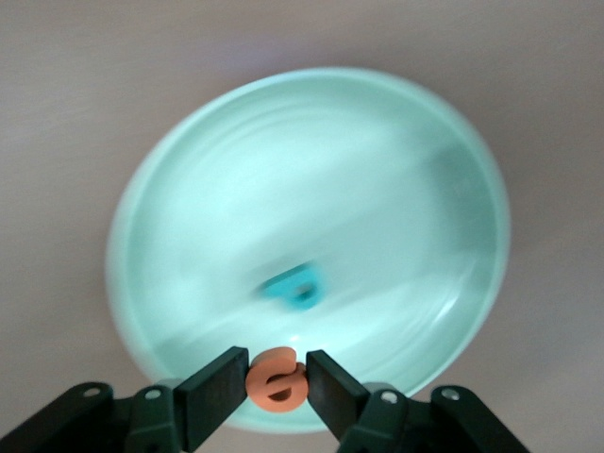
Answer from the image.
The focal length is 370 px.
The range from the camera to the spot at pixel (171, 369) is 19cm.
Relative to the camera, the spot at pixel (224, 122) sits at a depth of 16cm.
Between the spot at pixel (324, 343) and the spot at pixel (69, 127), the more distant from the lens is the spot at pixel (324, 343).
A straight line from the green plate at (331, 171) to the spot at pixel (47, 203) would be 14cm long.
The estimated depth of the green plate at (331, 171) from the camera is 19cm.
In camera coordinates, the spot at pixel (47, 203) has a depth of 18cm.
The spot at pixel (327, 253) sits 20cm from the camera.
The spot at pixel (377, 66) appears at a camera distance of 18cm.
